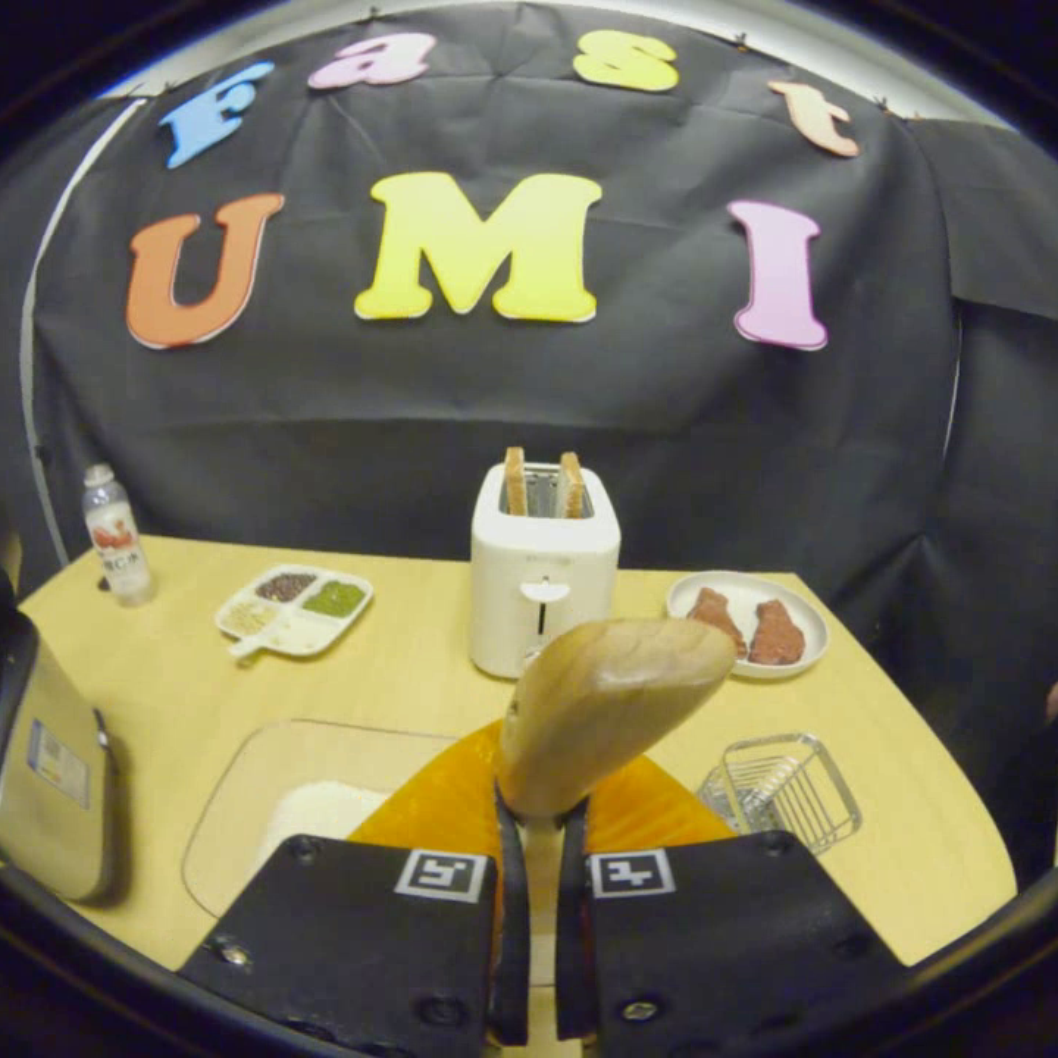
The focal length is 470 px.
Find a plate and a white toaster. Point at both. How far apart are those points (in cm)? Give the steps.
Plate: pixel (744, 589), depth ≈ 56.7 cm
White toaster: pixel (542, 556), depth ≈ 36.5 cm
Offset in the image plane ≈ 27.4 cm
Depth offset = 56.7 − 36.5 = 20.2 cm
Straight-line distance = √(offset in the image plane² + depth offset²) = √(27.4² + 20.2²) = 34.0 cm
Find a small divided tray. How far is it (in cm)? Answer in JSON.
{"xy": [300, 604], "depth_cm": 48.3}
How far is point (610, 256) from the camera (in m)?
0.57
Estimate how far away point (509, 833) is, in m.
0.08
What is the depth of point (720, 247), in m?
0.56
